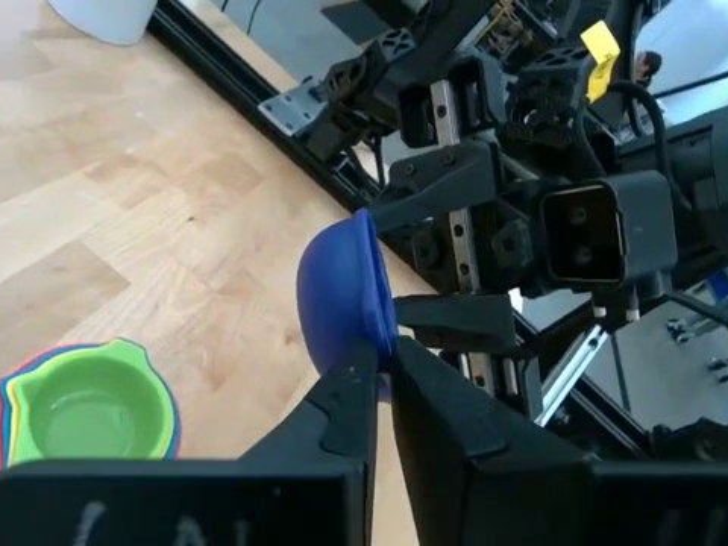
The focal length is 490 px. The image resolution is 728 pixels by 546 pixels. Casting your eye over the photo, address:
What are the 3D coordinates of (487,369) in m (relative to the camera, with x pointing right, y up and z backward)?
(0.064, -0.050, -0.261)

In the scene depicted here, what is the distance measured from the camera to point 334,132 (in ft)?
1.818

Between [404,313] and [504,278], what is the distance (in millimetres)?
59

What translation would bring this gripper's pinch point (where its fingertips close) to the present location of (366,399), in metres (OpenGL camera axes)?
(-0.002, 0.001, 0.035)

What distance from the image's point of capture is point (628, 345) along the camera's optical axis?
3666mm

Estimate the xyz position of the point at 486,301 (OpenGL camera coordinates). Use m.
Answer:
(0.058, -0.014, -0.241)

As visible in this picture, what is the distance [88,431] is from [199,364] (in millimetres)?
117

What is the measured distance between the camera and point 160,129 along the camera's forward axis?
0.456m

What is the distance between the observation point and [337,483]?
0.036m

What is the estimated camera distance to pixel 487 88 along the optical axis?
246 mm

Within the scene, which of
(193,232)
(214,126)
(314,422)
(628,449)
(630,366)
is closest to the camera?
(314,422)

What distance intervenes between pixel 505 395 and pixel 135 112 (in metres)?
0.405

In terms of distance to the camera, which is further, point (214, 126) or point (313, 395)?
point (214, 126)

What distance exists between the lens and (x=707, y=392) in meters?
4.162

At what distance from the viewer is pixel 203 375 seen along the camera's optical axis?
0.329 m

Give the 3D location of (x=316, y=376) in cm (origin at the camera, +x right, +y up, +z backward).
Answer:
(-3.9, -8.4, -39.6)

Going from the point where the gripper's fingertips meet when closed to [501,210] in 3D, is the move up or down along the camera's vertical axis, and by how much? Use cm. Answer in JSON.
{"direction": "up", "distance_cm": 5.2}

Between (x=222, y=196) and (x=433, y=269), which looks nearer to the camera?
(x=433, y=269)

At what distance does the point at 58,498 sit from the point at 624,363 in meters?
3.863

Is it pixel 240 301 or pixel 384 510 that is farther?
pixel 240 301

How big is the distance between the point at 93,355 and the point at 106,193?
0.632 ft

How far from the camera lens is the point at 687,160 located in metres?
0.253

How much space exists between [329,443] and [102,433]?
0.663 ft

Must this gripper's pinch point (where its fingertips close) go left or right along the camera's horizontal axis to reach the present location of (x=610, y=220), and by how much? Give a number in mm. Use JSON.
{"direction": "right", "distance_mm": 105}

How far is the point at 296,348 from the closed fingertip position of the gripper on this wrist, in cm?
30.0

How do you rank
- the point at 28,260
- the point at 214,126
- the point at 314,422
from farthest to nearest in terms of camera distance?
the point at 214,126 > the point at 28,260 > the point at 314,422

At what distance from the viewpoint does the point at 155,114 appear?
0.465 meters
